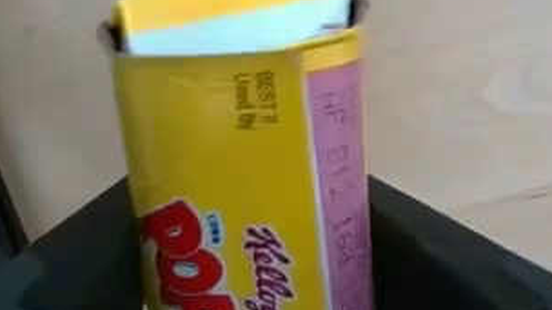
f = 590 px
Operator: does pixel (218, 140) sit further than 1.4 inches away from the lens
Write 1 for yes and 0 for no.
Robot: 1
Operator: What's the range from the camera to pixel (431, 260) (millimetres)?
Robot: 79
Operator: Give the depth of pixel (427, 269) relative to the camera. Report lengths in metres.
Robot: 0.080
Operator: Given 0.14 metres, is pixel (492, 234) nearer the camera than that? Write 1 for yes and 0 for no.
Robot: 0
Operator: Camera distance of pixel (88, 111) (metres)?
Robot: 0.210
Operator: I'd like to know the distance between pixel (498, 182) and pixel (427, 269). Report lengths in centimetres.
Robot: 16.3
